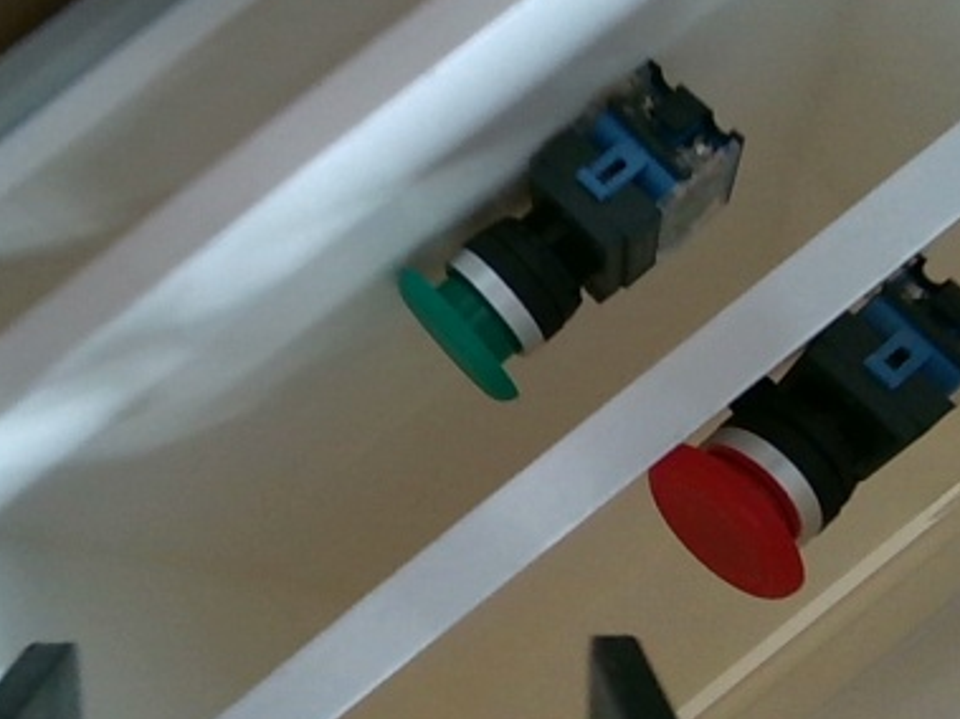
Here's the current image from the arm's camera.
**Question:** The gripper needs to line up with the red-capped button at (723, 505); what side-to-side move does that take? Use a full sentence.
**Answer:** The sideways correction needed to align the end effector with the red-capped button at (723, 505) is 7.4 centimetres to the right.

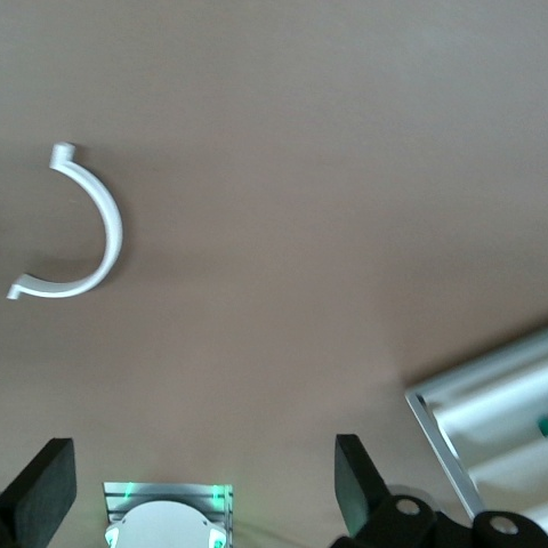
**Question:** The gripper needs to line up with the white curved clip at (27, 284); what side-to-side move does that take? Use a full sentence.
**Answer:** The sideways correction needed to align the end effector with the white curved clip at (27, 284) is 23.4 centimetres to the left.

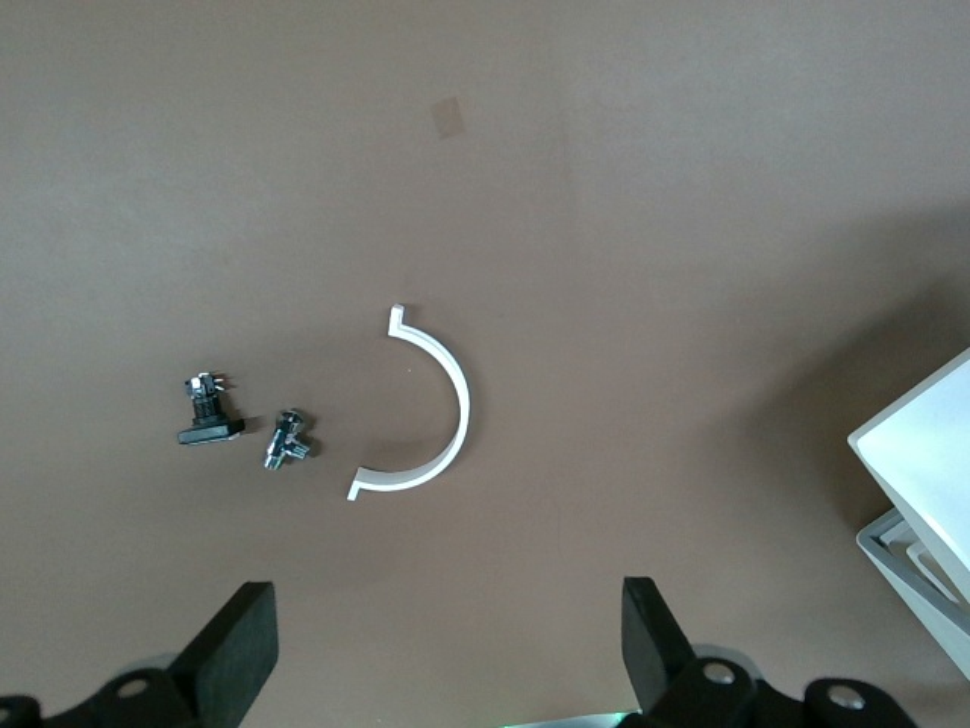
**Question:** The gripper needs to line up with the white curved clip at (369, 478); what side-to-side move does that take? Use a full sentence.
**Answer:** The sideways correction needed to align the end effector with the white curved clip at (369, 478) is 10.8 centimetres to the left.

